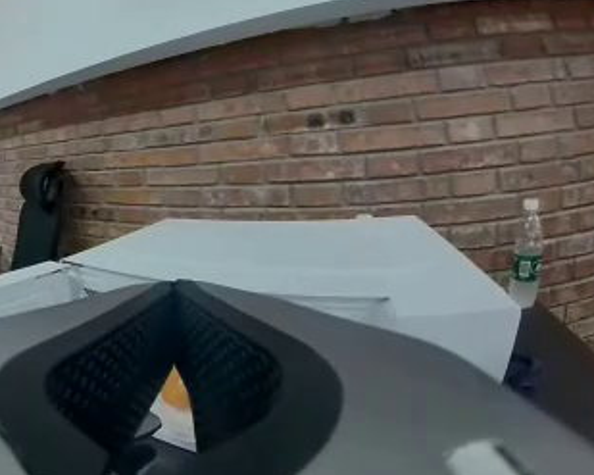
Estimate the distance between the camera and pixel 131,185.
[1] 1458mm [2] 787mm
[2]
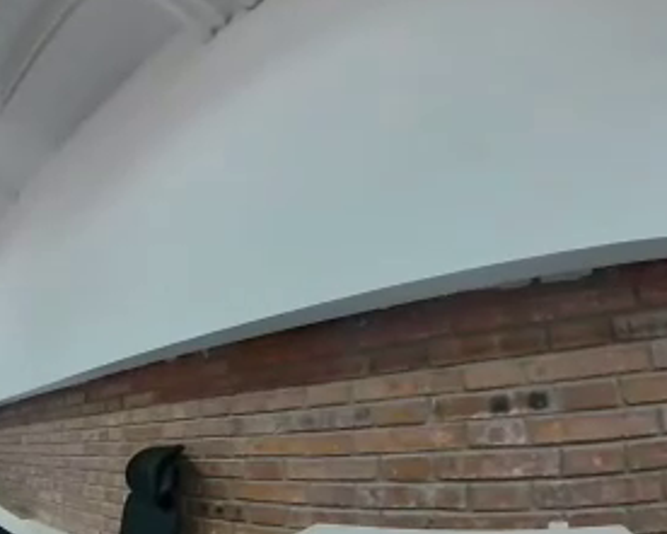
Estimate the distance between the camera and pixel 402,163.
[1] 493mm [2] 799mm
[2]
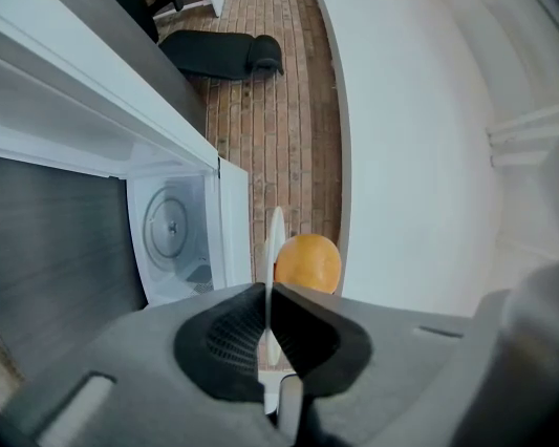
Estimate the distance between the camera and pixel 211,77.
[1] 435mm [2] 926mm
[1]
